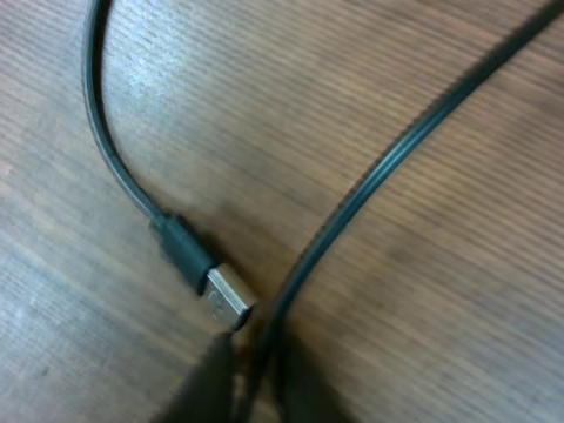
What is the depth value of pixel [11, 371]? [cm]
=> 10.7 cm
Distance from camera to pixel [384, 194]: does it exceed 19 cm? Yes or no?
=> no
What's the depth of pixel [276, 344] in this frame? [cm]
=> 9.9 cm
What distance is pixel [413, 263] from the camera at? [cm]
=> 9.6 cm
